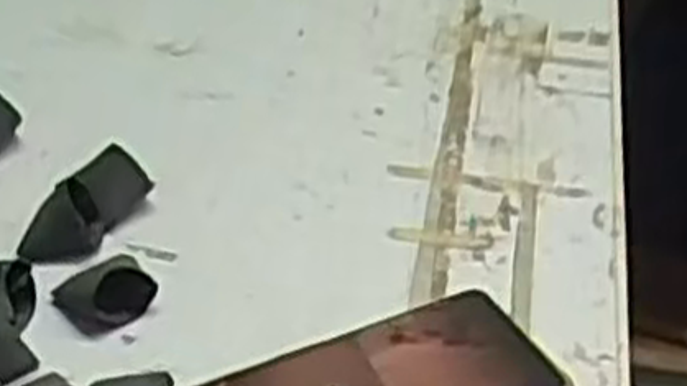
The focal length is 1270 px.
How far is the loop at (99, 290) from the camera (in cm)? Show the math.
Edges: (66, 317), (150, 275)
Physical size ≈ 4.3 cm
Size in the image = √((150 − 66)² + (317 − 275)²) = 94 px
Depth = focal length × physical size ÷ size in the image = 1270 × 4.3 ÷ 94 = 58.1 cm
